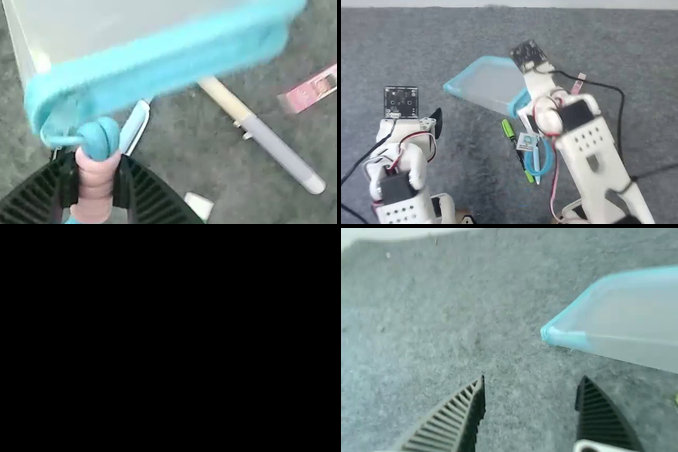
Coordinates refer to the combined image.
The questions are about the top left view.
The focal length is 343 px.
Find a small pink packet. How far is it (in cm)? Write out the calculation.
Location: (318, 83)
Opposite edges: (316, 74), (328, 95)
Size in pixels = √((328 − 316)² + (95 − 74)²) = 24 px
True size ≈ 1.7 cm
Distance from the camera = focal length × true size ÷ size in pixels = 343 × 1.7 ÷ 24 = 24.3 cm
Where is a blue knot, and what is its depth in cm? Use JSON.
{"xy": [96, 136], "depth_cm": 11.6}
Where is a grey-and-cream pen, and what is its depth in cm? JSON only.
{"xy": [261, 136], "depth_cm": 25.1}
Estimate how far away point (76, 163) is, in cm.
12.1
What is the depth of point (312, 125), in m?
0.261
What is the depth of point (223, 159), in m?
0.257
